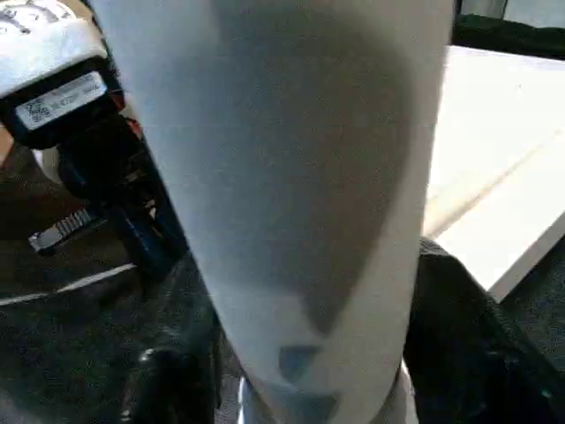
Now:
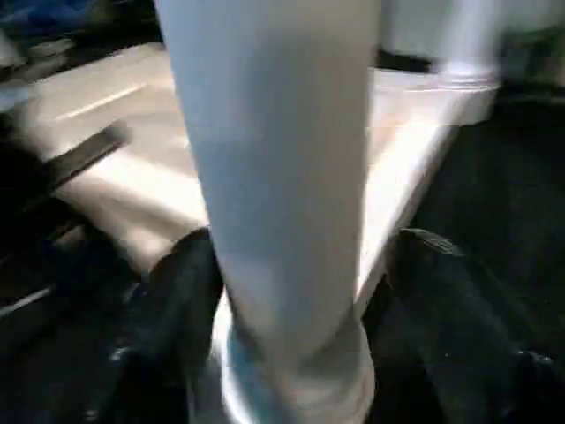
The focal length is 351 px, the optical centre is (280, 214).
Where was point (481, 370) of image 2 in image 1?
on the gripper
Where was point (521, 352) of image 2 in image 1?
on the gripper
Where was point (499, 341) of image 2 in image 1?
on the gripper
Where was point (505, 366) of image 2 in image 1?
on the gripper
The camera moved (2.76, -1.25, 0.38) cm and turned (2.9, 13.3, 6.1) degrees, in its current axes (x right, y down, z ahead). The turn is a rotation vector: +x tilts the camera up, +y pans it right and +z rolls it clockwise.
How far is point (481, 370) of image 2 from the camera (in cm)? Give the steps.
Same point in image 1: it moves with the camera, so can't triangulate
Estimated depth: about 6.5 cm
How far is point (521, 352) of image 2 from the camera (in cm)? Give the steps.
Same point in image 1: it moves with the camera, so can't triangulate
Estimated depth: about 6.0 cm
